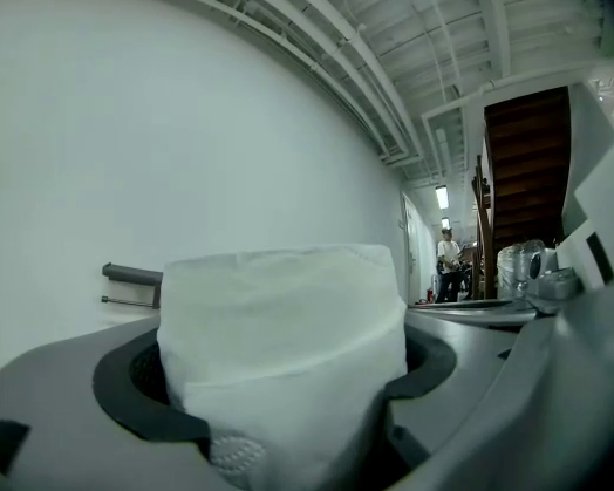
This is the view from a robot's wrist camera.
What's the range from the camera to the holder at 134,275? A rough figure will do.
around 33 centimetres
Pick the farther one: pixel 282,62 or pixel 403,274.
pixel 403,274
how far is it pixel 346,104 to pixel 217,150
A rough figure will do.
around 165 centimetres
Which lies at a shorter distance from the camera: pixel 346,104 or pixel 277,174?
pixel 277,174
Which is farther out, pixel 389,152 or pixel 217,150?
pixel 389,152
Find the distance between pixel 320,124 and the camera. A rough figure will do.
around 118 centimetres
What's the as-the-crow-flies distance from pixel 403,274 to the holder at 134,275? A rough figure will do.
around 281 centimetres
